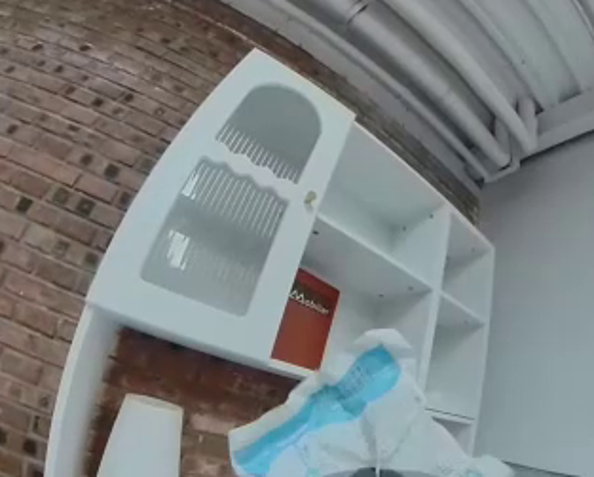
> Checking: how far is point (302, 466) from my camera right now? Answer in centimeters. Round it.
10 cm
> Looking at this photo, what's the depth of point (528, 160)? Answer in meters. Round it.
1.42 m
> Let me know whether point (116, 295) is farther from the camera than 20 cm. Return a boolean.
true
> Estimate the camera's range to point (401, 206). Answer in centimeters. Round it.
96 cm
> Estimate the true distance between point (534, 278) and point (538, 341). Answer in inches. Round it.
12 in
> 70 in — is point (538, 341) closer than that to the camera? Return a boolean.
true
